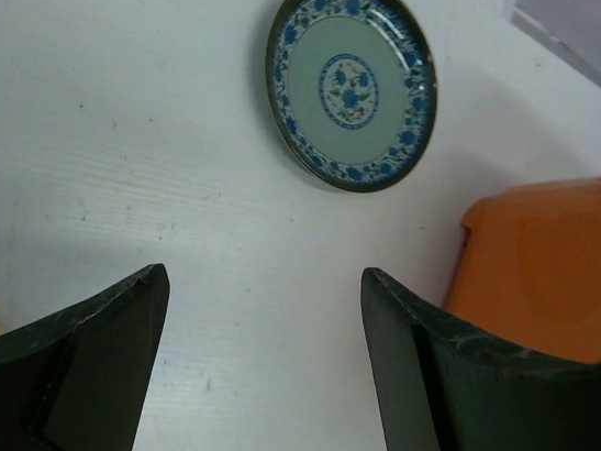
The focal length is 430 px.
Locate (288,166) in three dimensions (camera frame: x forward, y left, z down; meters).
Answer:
(0.292, 0.008, -0.040)

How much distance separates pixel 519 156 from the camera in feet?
1.394

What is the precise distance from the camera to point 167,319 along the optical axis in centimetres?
25.0

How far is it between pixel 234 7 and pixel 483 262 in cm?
25.9

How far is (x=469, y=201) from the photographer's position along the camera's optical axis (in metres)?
0.389

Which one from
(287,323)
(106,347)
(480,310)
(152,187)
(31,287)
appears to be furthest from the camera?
(480,310)

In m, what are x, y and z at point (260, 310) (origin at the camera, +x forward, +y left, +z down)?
(0.283, 0.026, 0.056)

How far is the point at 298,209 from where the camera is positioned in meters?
0.297

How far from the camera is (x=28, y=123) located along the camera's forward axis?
210 millimetres

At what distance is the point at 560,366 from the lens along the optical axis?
0.064m

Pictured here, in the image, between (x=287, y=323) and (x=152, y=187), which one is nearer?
(x=152, y=187)

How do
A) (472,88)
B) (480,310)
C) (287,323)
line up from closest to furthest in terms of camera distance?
(287,323) → (480,310) → (472,88)

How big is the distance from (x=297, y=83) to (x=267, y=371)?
0.194 metres

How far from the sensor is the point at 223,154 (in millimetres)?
267

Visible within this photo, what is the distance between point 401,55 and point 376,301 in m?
0.265

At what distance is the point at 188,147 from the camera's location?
0.836ft

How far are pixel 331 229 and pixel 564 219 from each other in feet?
0.518

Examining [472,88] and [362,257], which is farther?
[472,88]

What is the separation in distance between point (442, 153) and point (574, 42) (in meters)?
0.281

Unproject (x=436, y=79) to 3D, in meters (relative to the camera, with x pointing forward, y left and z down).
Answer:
(0.338, -0.105, -0.112)

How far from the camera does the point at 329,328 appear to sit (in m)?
0.312

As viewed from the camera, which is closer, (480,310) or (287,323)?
(287,323)

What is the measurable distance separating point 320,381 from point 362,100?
8.09 inches
